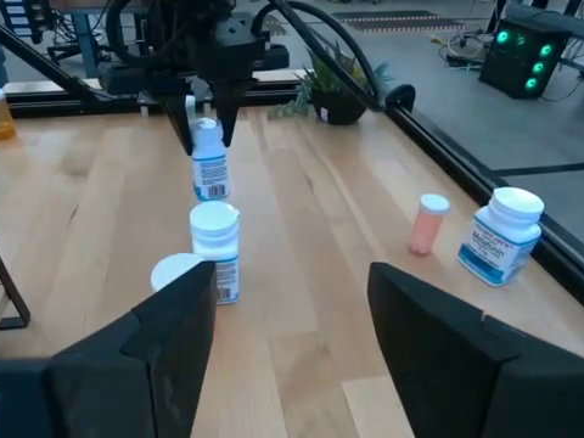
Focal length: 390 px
Q: Which is closest to the pincers, the white-capped medicine bottle at pixel column 213, row 214 or the small pink bottle at pixel column 434, row 206?
A: The white-capped medicine bottle
Q: In the left-right direction, how far is the white bottle at pixel column 505, row 231 from the fingers? Roughly is fine.
A: 209 mm to the right
Q: I need the approach-axis distance from the fingertips to the white bottle at pixel column 505, row 231. Roughly is fine.
A: Approx. 223 mm
